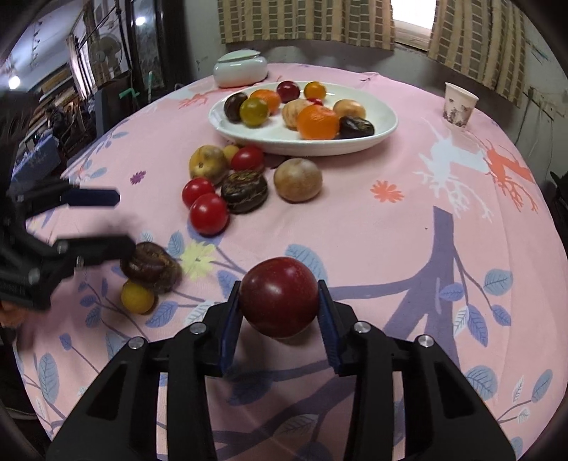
Does the dark red plum have a width larger than 0.02 m? Return JSON.
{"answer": true}
Give me the range from the camera to the dark red plum. (in m) Return JSON.
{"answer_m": 0.094}
